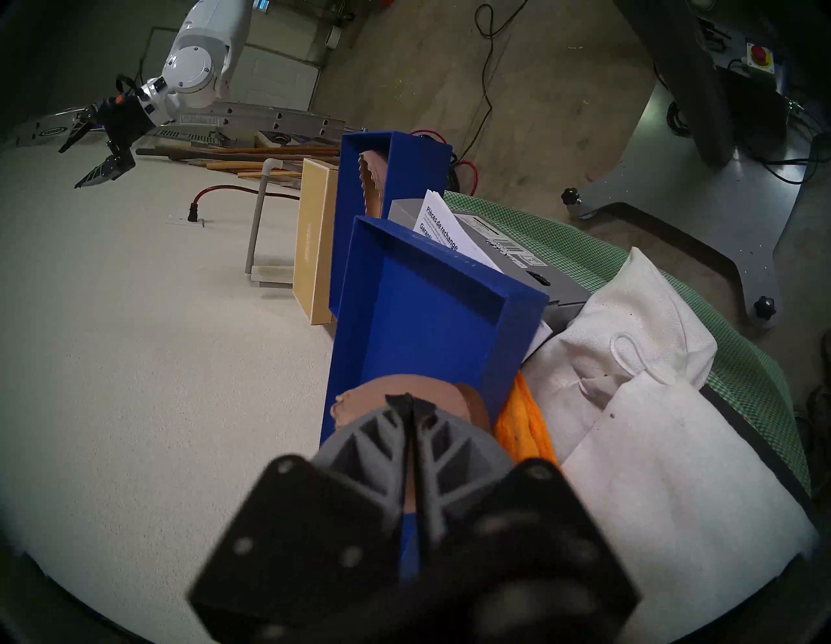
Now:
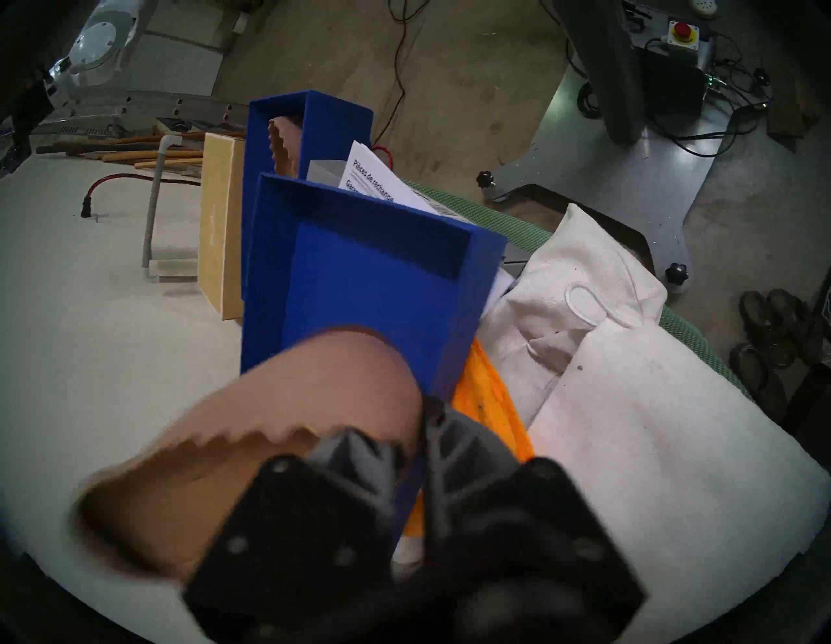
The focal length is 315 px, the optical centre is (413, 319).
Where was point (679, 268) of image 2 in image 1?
[768, 302]
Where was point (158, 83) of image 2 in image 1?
[257, 95]
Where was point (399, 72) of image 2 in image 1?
[486, 88]
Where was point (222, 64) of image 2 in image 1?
[318, 78]
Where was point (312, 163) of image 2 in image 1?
[393, 202]
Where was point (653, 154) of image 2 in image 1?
[744, 177]
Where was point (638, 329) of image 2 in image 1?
[670, 387]
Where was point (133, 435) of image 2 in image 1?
[225, 418]
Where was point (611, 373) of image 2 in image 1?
[639, 424]
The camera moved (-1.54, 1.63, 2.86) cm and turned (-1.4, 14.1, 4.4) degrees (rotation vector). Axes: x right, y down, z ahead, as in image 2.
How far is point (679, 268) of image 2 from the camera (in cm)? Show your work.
Match in image 1: (768, 302)
Lens distortion: too large to triangulate
Estimated depth ≈ 73.4 cm
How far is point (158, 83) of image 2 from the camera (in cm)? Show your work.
Match in image 1: (257, 95)
Lens distortion: too large to triangulate
Estimated depth ≈ 262.0 cm
